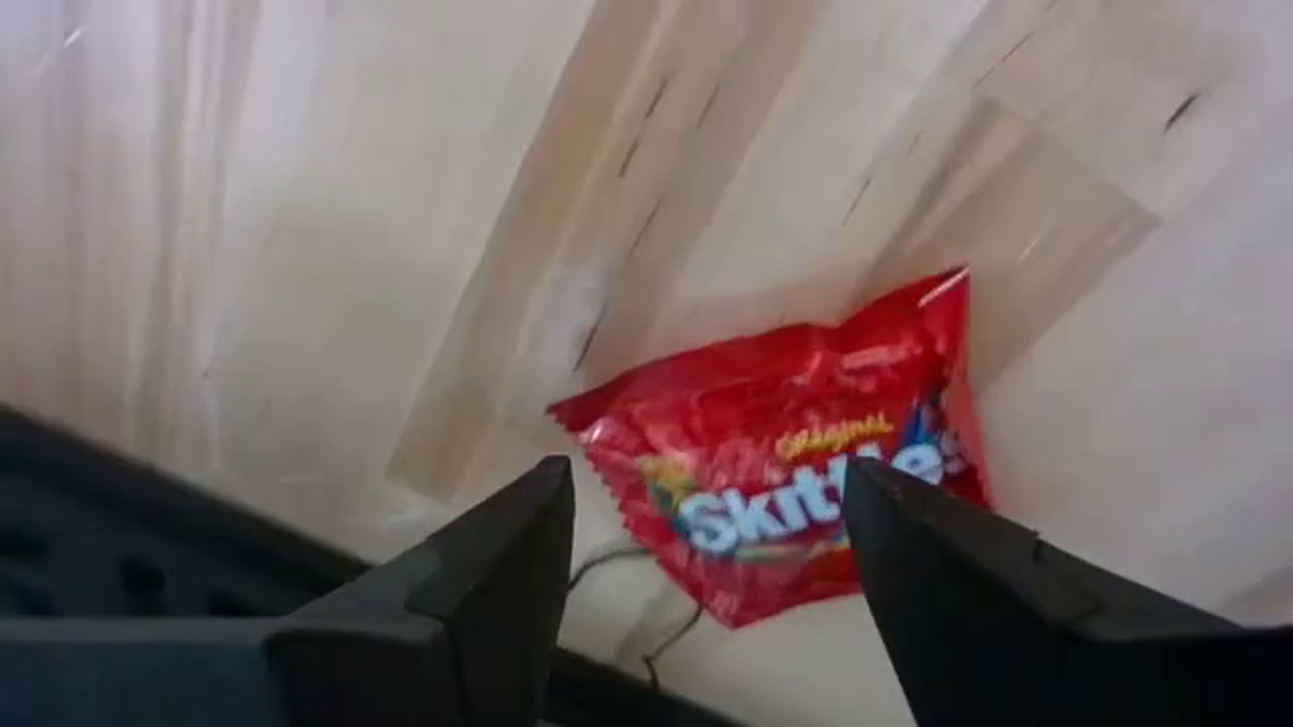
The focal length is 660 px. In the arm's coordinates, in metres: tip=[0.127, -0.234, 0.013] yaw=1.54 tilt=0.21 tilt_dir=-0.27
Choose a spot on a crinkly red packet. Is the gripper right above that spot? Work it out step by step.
Crinkly red packet: pixel (797, 475)
Spot straight below the gripper: (710, 432)
Gap right in the image: about 0.016 m
Gap up in the image: about -0.009 m
Image right, in the arm's axes = (cos(yaw), sin(yaw)) = (cos(1.54), sin(1.54)) = (0.031, 1.000)
Image up, in the arm's axes = (-sin(yaw), cos(yaw)) = (-1.000, 0.031)
Move = gap right * image right + gap up * image up = 0.016 * (0.031, 1.000) + (-0.009) * (-1.000, 0.031) = (0.009, 0.016) m
Target = tip + move = (0.127, -0.234) + (0.009, 0.016) = (0.136, -0.218) m
Distance to move = sqrt(0.009^2 + 0.016^2) = 0.018 m
Lined up (within 0.02 m)? 0.018 < 0.02, so yes
